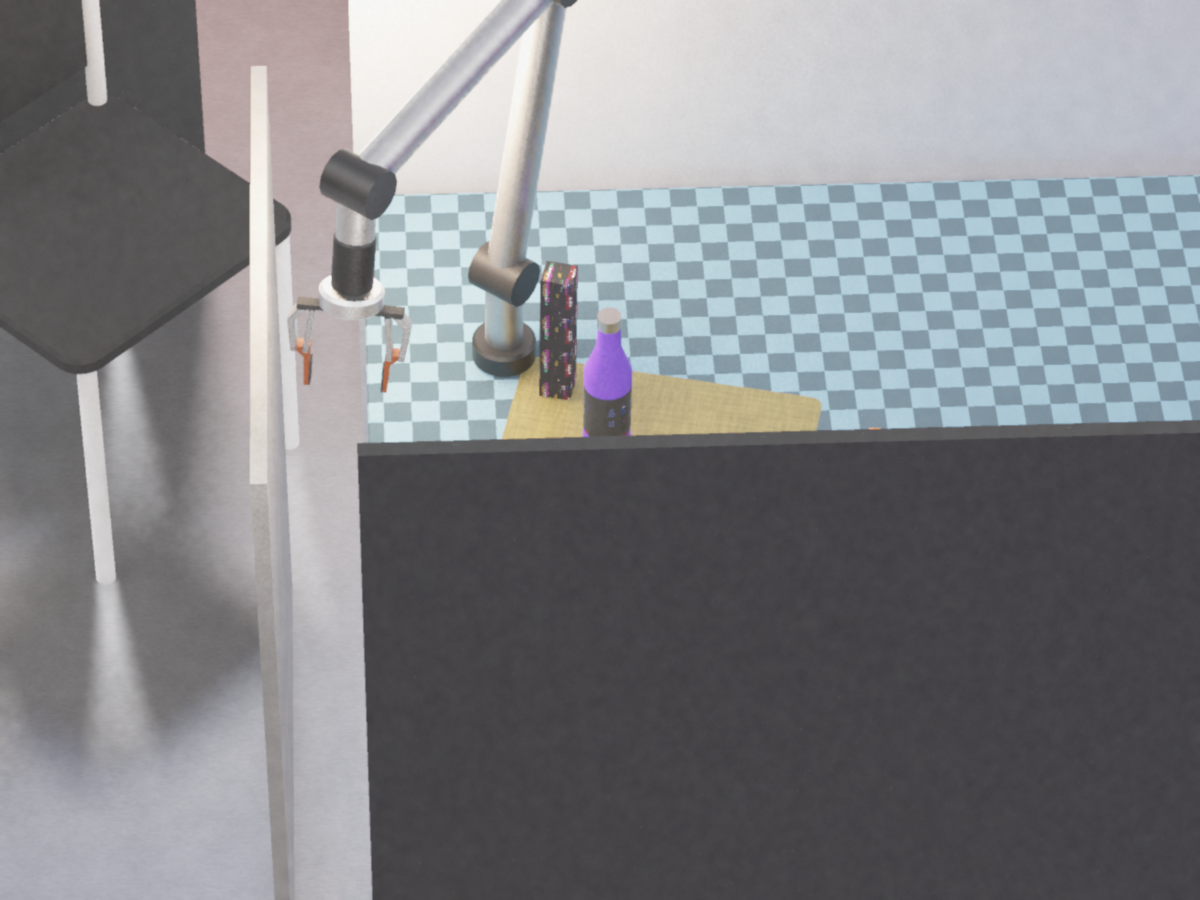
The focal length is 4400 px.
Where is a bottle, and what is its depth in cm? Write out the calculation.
Position in the image: (607, 381)
Edge pixels: (584, 372), (631, 372)
Span in the image = 631 − 584 = 47 px
Physical span ≈ 5.8 cm
Depth = focal length × physical span ÷ span in the image = 4400 × 5.8 ÷ 47 = 543.0 cm
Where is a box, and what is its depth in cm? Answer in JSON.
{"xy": [558, 330], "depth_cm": 555.3}
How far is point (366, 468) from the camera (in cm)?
482.4
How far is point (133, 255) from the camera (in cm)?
627.8
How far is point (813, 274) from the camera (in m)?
5.812
